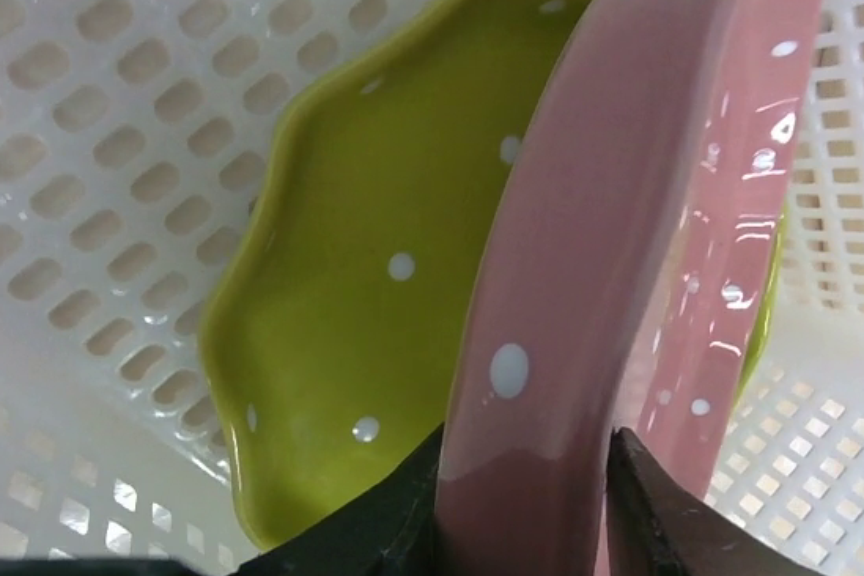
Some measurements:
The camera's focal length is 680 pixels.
(1) If the two vertical halves of the frame changed places, would the part of the basket seen at [66, 101] be found to the left of the centre line?
Solution: no
(2) Which half of the photo should I crop off to remove the part of the pink plate seen at [638, 216], left or right?
Solution: right
(3) To centre the basket seen at [66, 101] in a zoomed-in view, which direction should the view window pan, left or right?
Solution: left
